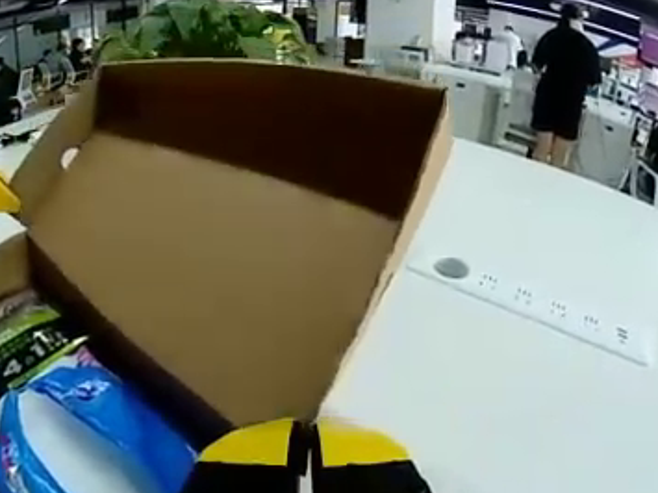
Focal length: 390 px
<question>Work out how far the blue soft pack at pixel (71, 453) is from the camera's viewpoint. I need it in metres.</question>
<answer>0.128</answer>
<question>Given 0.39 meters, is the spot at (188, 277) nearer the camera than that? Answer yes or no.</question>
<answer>yes</answer>
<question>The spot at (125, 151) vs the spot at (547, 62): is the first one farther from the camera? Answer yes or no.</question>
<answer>no</answer>
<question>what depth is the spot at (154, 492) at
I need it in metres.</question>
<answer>0.133</answer>
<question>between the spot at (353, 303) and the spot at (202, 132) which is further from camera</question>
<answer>spot at (202, 132)</answer>
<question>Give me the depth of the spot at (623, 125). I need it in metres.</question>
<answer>2.070</answer>
